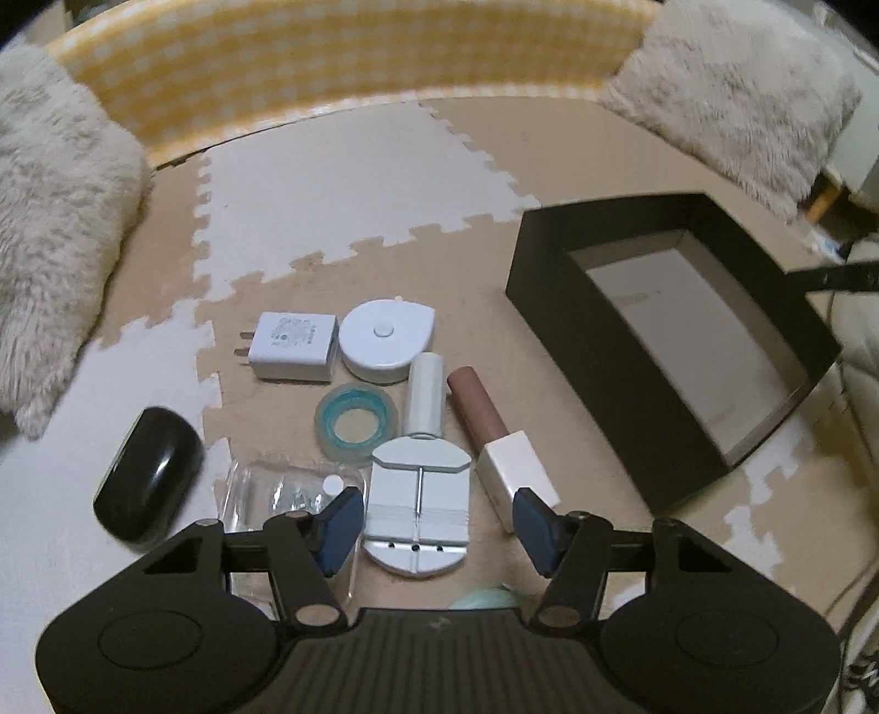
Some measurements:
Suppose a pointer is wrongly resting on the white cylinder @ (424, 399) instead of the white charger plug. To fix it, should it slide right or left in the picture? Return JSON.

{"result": "left"}

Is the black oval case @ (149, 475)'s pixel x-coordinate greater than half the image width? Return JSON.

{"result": "no"}

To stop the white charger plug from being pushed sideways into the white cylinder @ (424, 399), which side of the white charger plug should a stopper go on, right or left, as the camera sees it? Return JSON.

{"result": "right"}

